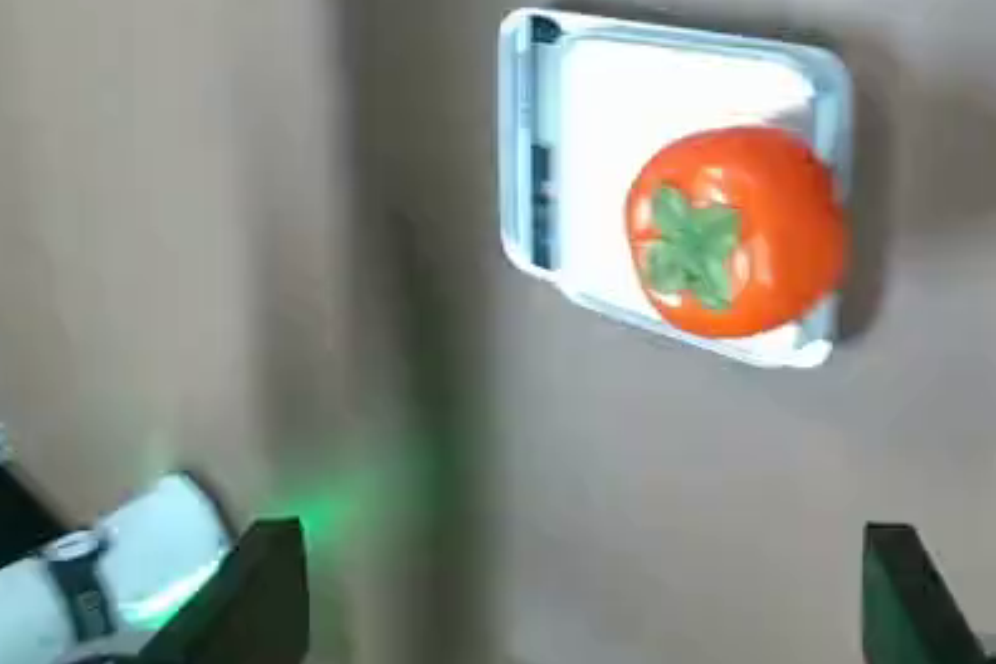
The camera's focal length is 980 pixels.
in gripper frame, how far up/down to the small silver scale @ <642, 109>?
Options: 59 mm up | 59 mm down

59 mm up

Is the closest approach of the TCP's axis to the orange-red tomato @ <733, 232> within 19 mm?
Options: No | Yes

No

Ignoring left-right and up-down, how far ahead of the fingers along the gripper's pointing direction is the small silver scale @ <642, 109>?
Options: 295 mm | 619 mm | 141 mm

295 mm

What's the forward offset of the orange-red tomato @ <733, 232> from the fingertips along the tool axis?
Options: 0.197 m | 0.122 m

0.197 m

